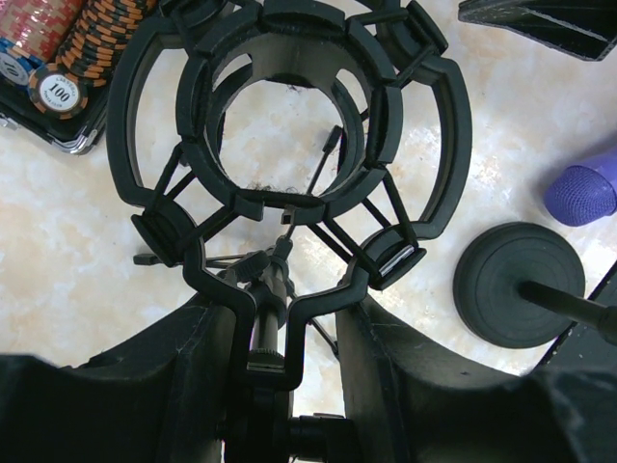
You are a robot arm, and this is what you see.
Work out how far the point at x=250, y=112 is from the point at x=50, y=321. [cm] roughly 24.7 centimetres
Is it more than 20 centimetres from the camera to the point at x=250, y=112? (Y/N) Y
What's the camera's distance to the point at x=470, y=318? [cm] Depth: 36.4 centimetres.
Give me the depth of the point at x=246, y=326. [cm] Approximately 11.4 centimetres.
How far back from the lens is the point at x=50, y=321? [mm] Around 343 millimetres.
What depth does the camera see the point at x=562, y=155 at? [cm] I'd estimate 36.7 centimetres.
